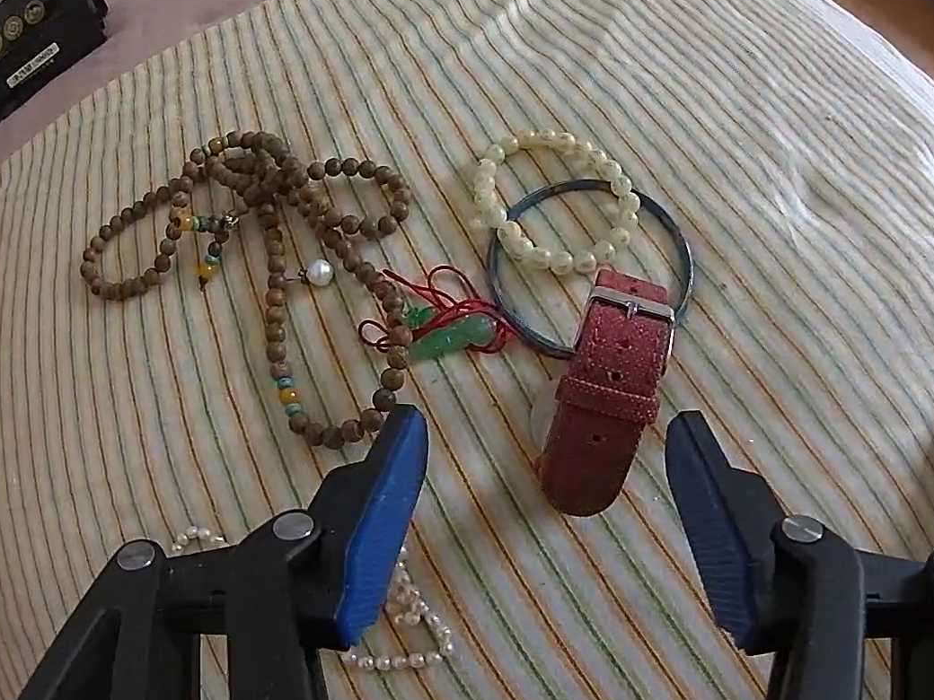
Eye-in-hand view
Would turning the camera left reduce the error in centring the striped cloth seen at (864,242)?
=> no
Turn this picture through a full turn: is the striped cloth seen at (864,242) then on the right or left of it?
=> right
